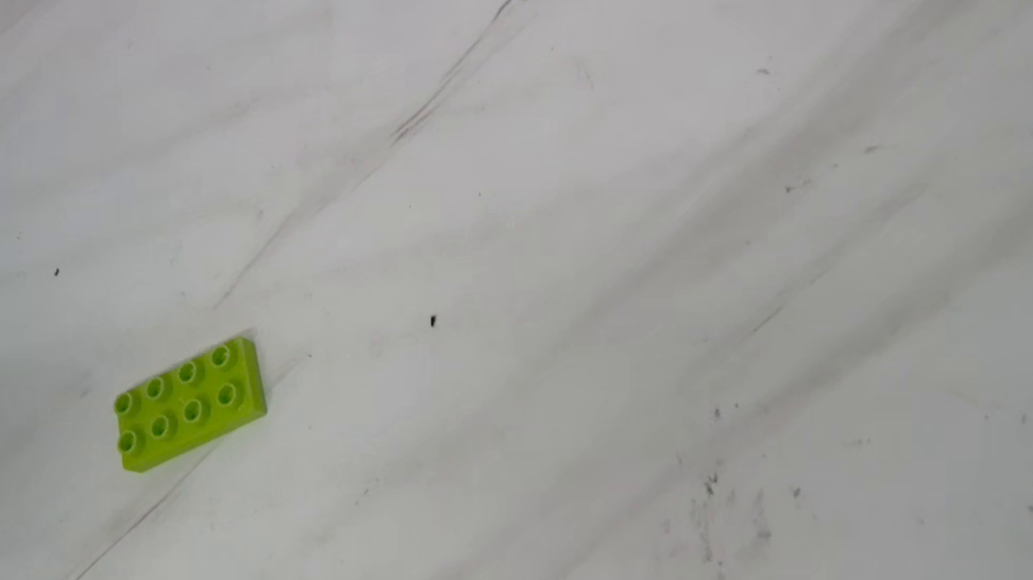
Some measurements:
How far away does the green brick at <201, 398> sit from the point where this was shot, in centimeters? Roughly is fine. Looks like 29cm.
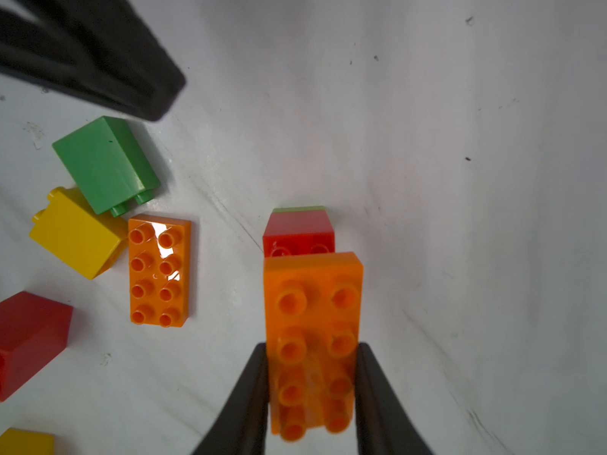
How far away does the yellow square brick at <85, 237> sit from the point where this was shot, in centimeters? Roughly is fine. Looks like 14cm.
